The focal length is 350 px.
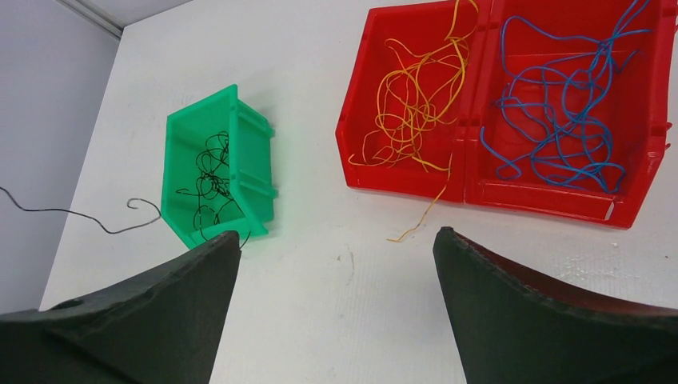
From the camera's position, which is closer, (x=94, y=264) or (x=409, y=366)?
(x=409, y=366)

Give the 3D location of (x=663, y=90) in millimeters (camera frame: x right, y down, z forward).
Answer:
(215, -69, 228)

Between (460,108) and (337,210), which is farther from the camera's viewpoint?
(337,210)

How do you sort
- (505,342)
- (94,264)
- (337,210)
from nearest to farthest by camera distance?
1. (505,342)
2. (337,210)
3. (94,264)

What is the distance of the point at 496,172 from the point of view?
0.318m

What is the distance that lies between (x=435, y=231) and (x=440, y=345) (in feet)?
0.345

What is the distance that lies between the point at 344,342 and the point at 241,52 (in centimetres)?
46.5

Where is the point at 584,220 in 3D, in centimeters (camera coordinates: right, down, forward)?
(19.1, 2.0, 26.8)

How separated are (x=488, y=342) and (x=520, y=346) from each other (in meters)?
0.019

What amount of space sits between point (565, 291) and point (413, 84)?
346 millimetres

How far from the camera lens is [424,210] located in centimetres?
35.5

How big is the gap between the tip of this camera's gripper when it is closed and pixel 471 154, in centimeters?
17.6

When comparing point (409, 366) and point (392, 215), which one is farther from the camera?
point (392, 215)

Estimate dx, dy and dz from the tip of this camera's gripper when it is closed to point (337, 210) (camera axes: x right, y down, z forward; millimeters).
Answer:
(-2, 0, 251)

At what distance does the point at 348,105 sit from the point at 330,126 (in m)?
0.105

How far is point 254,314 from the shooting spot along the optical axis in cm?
41.2

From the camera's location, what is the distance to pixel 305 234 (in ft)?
1.349

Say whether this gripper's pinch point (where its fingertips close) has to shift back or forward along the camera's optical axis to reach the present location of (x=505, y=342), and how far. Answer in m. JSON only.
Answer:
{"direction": "back", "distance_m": 0.062}

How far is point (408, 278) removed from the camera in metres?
0.344

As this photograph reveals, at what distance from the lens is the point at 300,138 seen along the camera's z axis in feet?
1.493

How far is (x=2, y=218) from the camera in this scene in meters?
0.618

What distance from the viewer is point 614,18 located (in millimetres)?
278

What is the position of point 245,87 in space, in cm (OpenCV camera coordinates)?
(-14.6, -16.6, 53.2)

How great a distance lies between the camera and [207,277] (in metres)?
0.112

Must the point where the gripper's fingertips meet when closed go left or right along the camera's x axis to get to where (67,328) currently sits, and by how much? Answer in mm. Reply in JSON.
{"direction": "left", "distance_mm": 43}

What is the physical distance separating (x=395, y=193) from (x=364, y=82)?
11.9 cm

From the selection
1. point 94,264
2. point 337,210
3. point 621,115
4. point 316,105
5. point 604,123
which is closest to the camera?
point 621,115
